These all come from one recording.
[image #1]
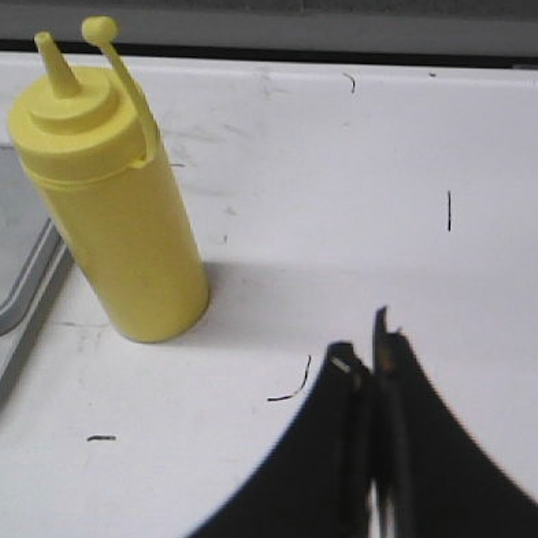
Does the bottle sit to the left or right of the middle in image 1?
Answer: left
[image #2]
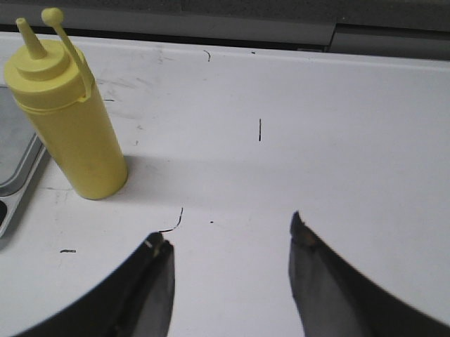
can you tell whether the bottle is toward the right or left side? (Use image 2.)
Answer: left
